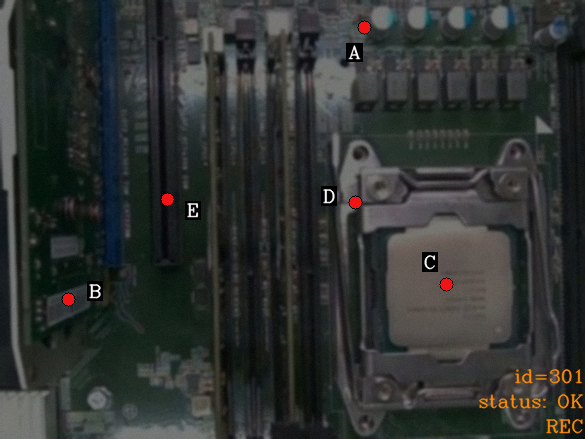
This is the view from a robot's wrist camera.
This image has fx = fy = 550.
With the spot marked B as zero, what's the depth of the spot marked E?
4.4cm
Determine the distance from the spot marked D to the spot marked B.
9.9cm
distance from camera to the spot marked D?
19.2cm
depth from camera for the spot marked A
19.7cm
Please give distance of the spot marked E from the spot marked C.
9.9cm
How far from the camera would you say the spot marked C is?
18.9cm
